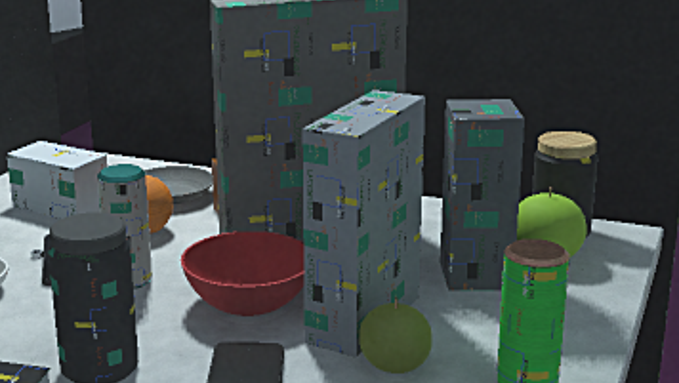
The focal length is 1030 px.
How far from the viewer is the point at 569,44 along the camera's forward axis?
4.597 ft

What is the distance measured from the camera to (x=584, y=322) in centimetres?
107.8

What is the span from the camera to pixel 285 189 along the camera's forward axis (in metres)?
1.218

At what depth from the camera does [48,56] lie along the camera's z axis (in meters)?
1.551

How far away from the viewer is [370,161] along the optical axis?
0.954 meters

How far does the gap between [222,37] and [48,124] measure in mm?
552

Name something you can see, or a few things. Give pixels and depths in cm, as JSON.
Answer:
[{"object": "jar", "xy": [94, 298], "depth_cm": 90.0}, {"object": "box", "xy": [479, 191], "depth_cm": 110.0}]

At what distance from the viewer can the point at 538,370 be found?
92.8cm

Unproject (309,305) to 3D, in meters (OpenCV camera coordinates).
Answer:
(-0.029, 0.111, 1.007)

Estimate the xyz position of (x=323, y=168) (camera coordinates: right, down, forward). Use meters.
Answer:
(-0.015, -0.021, 0.949)

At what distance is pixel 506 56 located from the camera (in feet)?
4.707

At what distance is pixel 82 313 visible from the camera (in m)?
0.904
